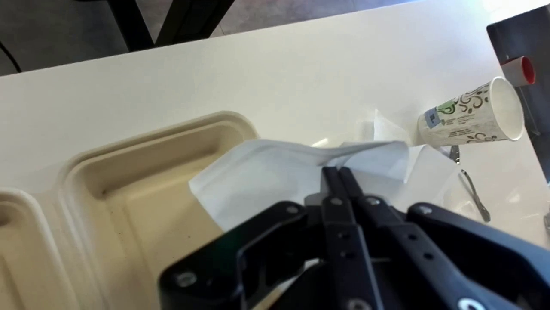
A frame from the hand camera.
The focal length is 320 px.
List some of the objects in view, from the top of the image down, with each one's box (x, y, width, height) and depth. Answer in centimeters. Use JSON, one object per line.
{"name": "patterned paper cup", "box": [418, 77, 106, 69], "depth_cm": 39.7}
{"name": "beige food tray", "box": [0, 112, 257, 198], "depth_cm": 25.6}
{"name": "metal fork", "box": [449, 145, 42, 78], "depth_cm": 52.9}

